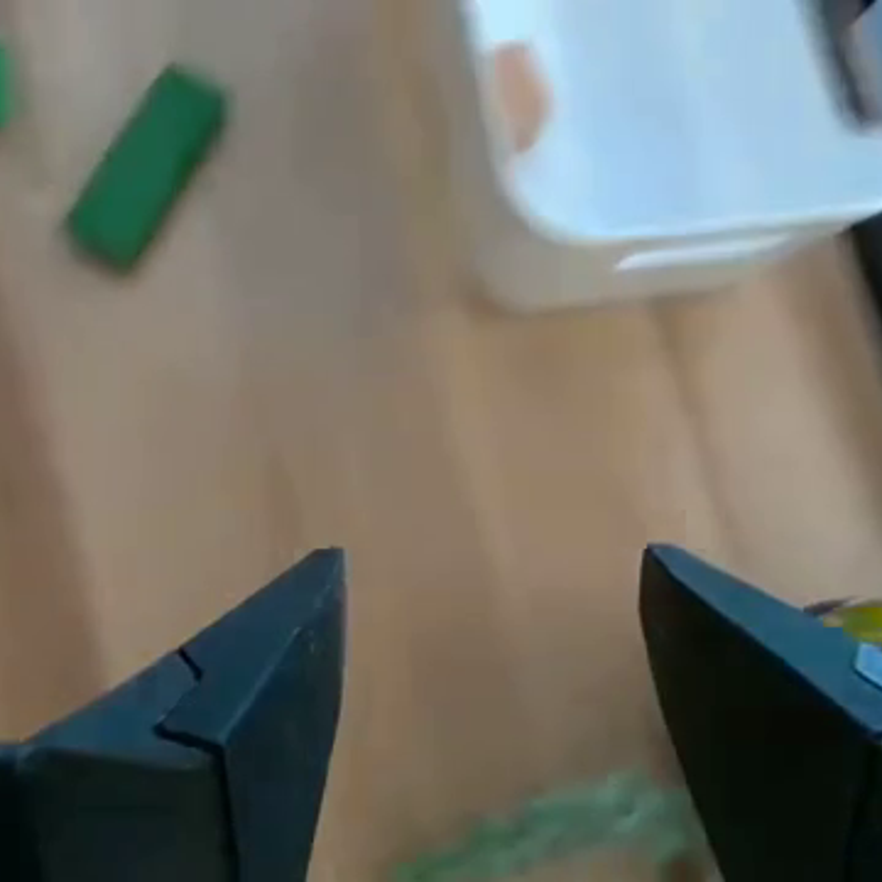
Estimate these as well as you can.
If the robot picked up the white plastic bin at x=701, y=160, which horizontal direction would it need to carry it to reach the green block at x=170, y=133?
left

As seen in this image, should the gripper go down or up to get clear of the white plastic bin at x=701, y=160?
down

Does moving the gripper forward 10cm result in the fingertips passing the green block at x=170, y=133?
no

